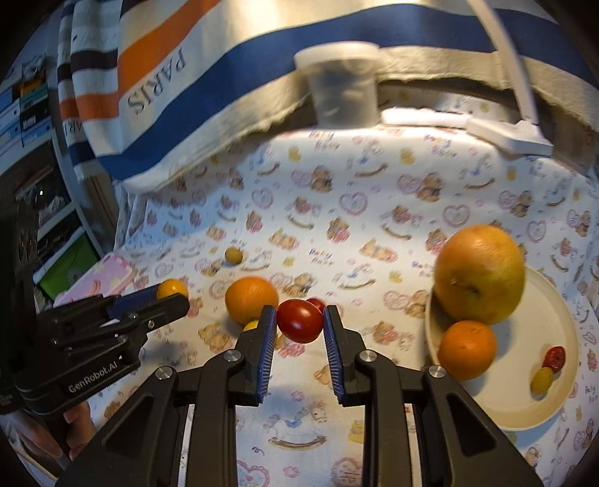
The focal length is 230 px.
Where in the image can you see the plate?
(531,381)

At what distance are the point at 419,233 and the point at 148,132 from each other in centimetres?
42.2

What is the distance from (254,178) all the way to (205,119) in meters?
0.11

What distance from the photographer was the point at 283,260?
296mm

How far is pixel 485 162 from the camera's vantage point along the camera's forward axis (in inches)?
6.85

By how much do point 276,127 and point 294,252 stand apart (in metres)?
0.17

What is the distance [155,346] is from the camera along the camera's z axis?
0.21 metres

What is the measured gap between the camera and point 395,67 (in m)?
0.20

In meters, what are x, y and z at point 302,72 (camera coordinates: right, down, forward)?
(0.003, -0.220, 0.217)

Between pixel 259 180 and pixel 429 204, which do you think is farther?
pixel 259 180

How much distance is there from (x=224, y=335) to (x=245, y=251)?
0.14 meters

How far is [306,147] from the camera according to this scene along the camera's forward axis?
25.1cm

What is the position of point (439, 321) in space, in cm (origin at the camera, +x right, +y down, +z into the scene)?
(12.0, 5.9, 16.5)

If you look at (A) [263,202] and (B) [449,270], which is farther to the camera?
(A) [263,202]

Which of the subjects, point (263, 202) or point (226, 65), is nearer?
point (226, 65)

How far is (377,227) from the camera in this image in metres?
0.28

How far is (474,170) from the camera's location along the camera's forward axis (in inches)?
7.32

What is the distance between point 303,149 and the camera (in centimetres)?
25.3
